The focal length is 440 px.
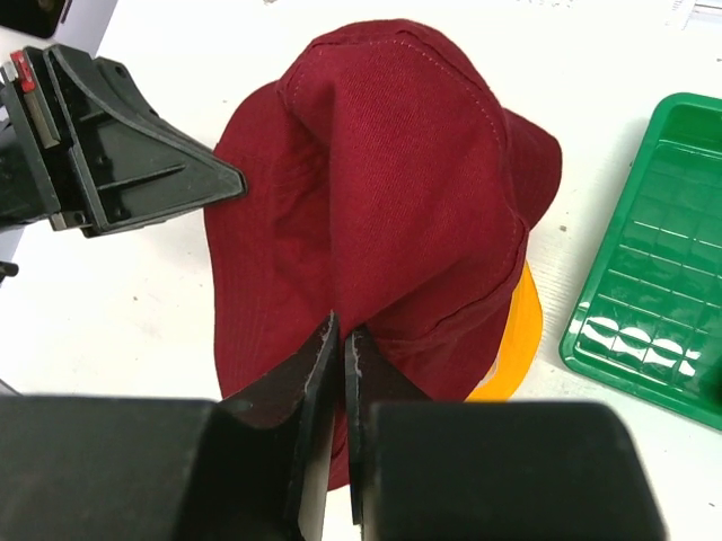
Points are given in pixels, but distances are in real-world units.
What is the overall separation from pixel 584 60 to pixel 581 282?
0.749ft

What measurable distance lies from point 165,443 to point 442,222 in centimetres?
11.4

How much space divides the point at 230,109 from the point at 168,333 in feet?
0.993

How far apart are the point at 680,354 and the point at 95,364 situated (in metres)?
0.688

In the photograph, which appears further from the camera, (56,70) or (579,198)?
(579,198)

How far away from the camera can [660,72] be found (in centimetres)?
42.4

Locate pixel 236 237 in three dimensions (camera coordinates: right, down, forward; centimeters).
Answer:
(-7.3, -2.3, 25.7)

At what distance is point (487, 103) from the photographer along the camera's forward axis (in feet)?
0.493

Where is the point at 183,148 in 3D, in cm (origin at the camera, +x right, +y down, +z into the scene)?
(-9.9, -7.2, 24.5)

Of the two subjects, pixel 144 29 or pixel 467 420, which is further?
pixel 144 29

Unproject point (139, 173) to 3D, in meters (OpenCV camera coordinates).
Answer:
(-0.127, -0.060, 0.251)

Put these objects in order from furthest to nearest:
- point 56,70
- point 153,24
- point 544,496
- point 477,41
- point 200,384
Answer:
1. point 153,24
2. point 200,384
3. point 477,41
4. point 56,70
5. point 544,496

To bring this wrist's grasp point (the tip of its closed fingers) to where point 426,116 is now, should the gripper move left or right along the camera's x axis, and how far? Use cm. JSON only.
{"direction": "right", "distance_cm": 2.7}

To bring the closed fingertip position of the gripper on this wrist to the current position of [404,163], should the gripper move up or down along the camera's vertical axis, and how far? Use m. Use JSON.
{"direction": "up", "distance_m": 0.051}

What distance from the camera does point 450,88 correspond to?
14.6 cm

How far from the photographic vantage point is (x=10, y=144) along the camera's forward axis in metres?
0.249

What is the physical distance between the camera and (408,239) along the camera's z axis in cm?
13.2

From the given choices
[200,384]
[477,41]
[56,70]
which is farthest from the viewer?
[200,384]

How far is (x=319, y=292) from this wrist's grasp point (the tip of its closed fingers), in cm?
9.6

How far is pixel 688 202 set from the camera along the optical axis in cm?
40.2

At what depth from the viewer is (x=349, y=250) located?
13.2 cm

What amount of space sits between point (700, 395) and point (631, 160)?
8.75 inches

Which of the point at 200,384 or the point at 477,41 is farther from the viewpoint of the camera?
the point at 200,384

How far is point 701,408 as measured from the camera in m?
0.340

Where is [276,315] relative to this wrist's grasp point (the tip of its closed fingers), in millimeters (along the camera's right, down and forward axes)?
(-42, 5, 102)

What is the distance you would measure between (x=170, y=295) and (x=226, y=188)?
380mm

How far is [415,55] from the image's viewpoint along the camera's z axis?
0.146 m
